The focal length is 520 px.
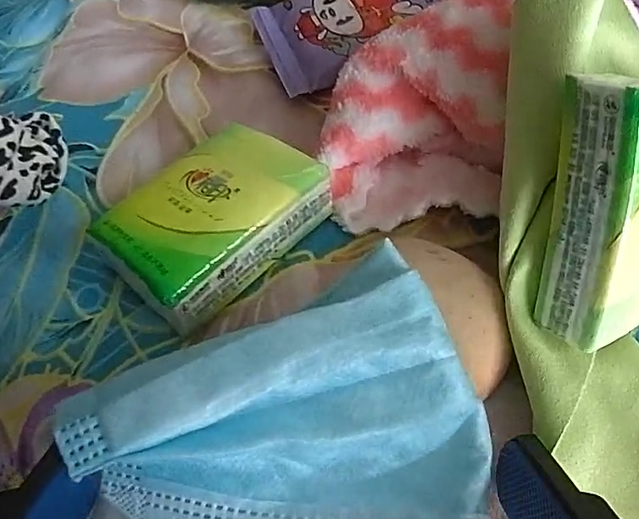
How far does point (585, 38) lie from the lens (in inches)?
4.28

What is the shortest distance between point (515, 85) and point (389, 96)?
4.5 centimetres

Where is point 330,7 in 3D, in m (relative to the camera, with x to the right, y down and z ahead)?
(0.005, -0.108, 0.205)

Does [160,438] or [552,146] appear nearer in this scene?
[160,438]

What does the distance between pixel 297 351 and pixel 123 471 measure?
44 millimetres

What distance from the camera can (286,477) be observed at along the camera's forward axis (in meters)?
0.095

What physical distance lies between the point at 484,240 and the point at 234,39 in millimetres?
157

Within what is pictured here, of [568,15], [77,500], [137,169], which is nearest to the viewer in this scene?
[77,500]

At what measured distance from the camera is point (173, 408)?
89 mm

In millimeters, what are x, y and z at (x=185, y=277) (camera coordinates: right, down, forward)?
(-35, 5, 133)

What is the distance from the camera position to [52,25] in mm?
274

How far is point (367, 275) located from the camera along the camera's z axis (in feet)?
0.356

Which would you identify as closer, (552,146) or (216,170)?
(552,146)

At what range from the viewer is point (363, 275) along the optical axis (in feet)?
0.357

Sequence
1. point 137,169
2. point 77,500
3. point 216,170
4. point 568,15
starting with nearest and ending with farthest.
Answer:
1. point 77,500
2. point 568,15
3. point 216,170
4. point 137,169

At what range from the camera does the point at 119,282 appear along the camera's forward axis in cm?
15.8

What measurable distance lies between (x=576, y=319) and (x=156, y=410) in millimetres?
95

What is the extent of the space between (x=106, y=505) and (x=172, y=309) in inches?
2.16

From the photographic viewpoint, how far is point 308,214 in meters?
0.157

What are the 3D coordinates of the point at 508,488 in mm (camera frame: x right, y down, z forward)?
(41, 49, 100)

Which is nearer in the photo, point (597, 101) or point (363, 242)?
point (597, 101)

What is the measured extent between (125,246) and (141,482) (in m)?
0.070

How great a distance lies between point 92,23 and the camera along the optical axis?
0.868 feet
